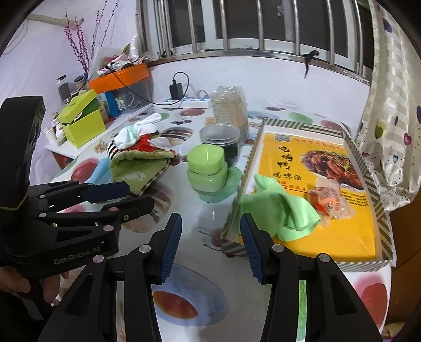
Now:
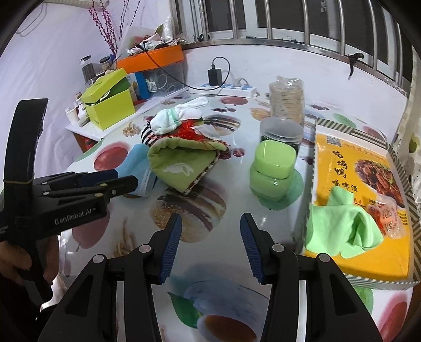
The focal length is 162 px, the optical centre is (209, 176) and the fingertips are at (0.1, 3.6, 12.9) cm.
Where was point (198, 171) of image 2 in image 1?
[149, 177]
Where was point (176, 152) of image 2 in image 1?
[134, 163]
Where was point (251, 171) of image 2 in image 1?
[188, 172]
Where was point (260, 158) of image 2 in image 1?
[190, 160]
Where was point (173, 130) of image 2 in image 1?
[134, 144]
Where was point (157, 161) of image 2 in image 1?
[117, 171]
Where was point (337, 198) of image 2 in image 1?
[260, 185]
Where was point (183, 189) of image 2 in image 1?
[137, 192]
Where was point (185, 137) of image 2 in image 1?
[141, 149]
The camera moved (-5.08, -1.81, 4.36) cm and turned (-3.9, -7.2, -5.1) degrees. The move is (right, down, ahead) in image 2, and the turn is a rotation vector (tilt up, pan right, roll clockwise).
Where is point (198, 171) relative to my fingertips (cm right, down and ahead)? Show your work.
Match in image 1: (149, 177)
Lens distortion: too large to triangulate
Depth by eye ≈ 23.1 cm
Right of the camera = (x - centre x) × depth / focal length = (198 - 209) × 23.1 / 162 = -1.6 cm
Down from the camera = (y - centre y) × depth / focal length = (171 - 176) × 23.1 / 162 = -0.7 cm
Offset = (right, down, depth) - fingertips = (-1.6, -0.7, 23.1) - (0.1, 3.6, 12.9) = (-1.7, -4.3, 10.2) cm
Would closing now pinch that exact spot? no
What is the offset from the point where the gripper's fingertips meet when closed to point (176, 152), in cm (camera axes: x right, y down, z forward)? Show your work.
Match in image 1: (134, 163)
Lens distortion: too large to triangulate
Depth by eye ≈ 24.1 cm
Right of the camera = (x - centre x) × depth / focal length = (176 - 209) × 24.1 / 162 = -4.9 cm
Down from the camera = (y - centre y) × depth / focal length = (152 - 176) × 24.1 / 162 = -3.6 cm
Offset = (right, down, depth) - fingertips = (-4.9, -3.6, 24.1) - (0.1, 3.6, 12.9) = (-5.0, -7.2, 11.2) cm
Would closing now pinch that exact spot? no
